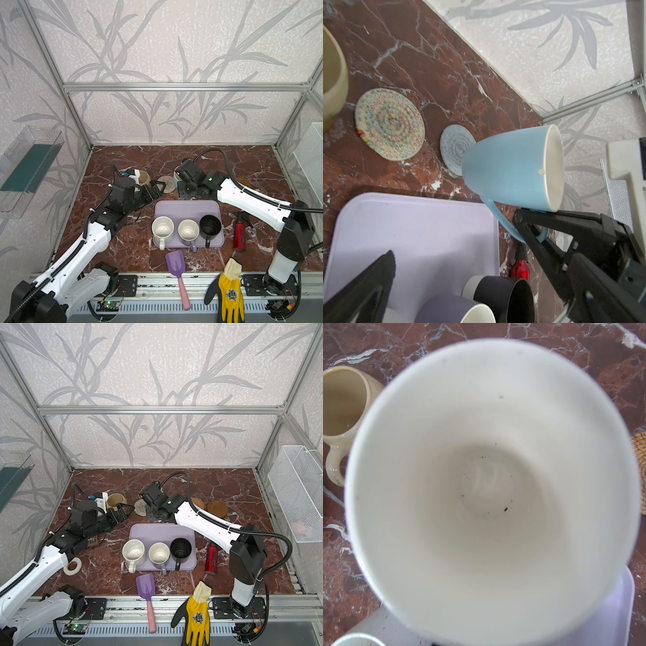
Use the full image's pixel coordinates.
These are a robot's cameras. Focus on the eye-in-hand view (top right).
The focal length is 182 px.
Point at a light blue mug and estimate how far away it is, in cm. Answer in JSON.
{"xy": [511, 167], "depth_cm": 17.1}
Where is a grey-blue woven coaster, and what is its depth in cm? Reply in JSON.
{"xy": [454, 141], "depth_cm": 37.8}
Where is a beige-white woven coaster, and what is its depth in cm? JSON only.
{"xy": [389, 124], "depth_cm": 27.9}
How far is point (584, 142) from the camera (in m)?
0.776
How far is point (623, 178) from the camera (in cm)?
14.6
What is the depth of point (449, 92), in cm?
40.5
